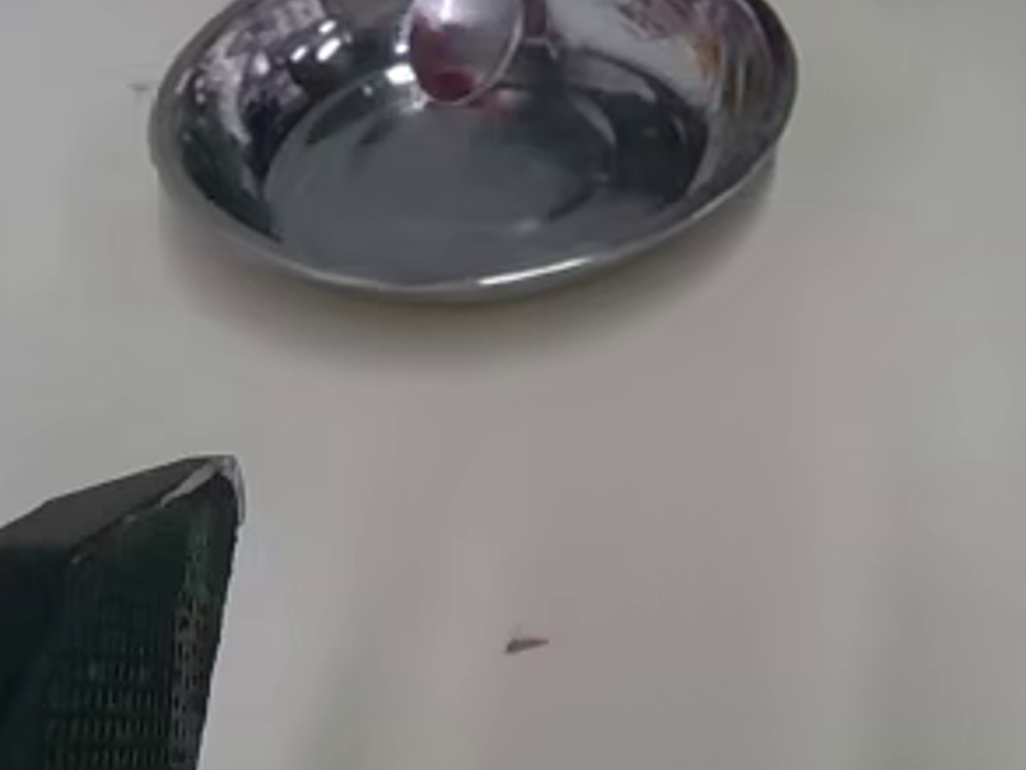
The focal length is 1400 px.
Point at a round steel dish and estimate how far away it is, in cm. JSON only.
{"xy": [639, 113], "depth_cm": 30.7}
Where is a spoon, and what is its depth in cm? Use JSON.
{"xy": [467, 19], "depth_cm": 32.3}
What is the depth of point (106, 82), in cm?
35.5
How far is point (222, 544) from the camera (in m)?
0.098
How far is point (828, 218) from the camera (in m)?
0.294
